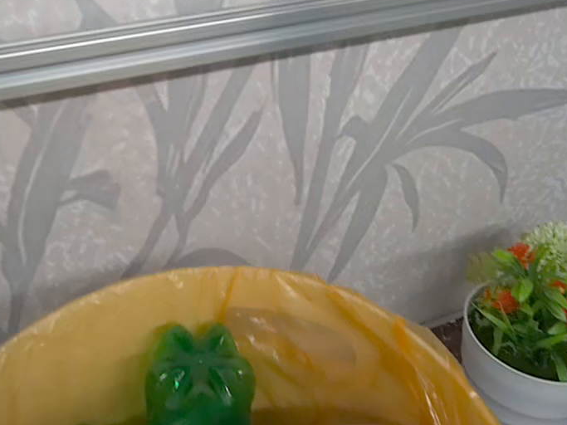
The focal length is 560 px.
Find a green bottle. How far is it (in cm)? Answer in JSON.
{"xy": [198, 374], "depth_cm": 31.2}
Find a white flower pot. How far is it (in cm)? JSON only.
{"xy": [536, 406], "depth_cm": 49.5}
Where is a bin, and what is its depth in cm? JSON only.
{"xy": [348, 364], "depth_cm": 31.7}
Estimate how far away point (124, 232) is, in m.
0.506
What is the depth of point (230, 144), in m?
0.505
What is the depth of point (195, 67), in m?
0.458
